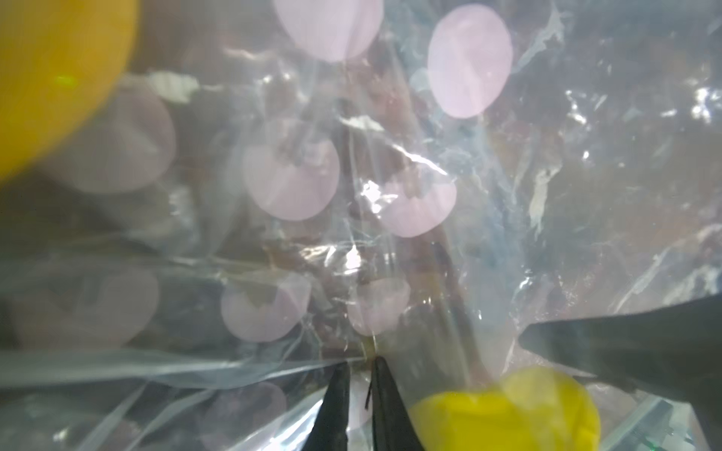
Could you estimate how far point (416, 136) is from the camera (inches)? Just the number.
3.6
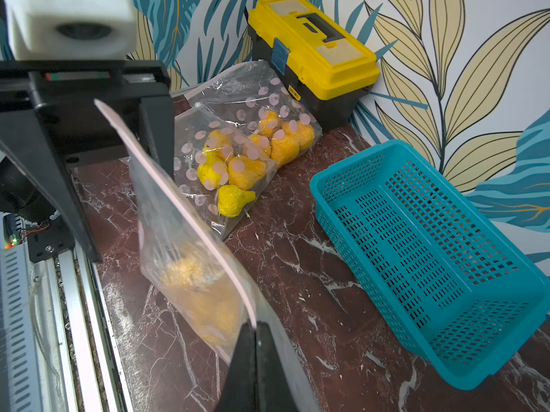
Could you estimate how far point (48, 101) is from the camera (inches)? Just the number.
4.3
